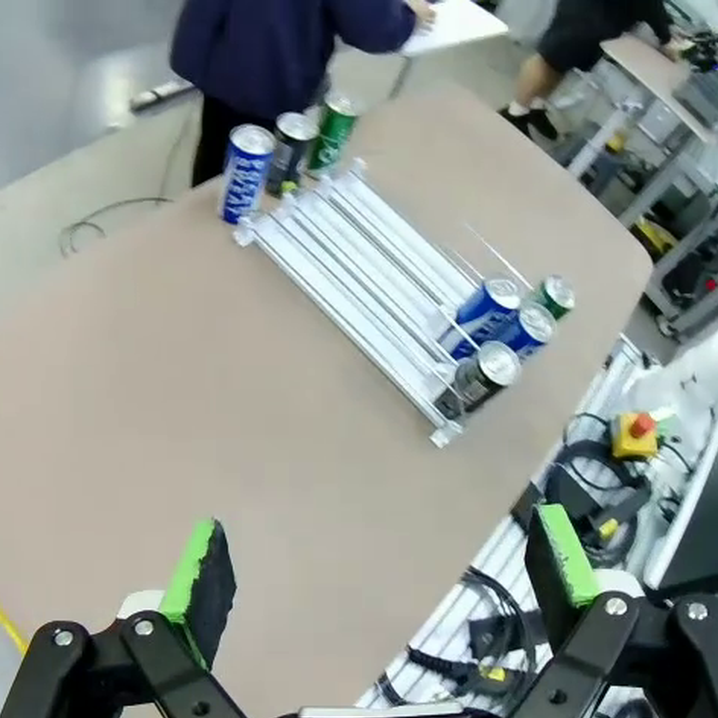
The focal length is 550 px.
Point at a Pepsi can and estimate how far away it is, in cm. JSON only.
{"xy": [487, 311], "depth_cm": 61.5}
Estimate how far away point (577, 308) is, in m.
0.85
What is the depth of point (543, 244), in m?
0.89
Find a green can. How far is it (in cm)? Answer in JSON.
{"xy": [339, 114], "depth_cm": 68.8}
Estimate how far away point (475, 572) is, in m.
0.73
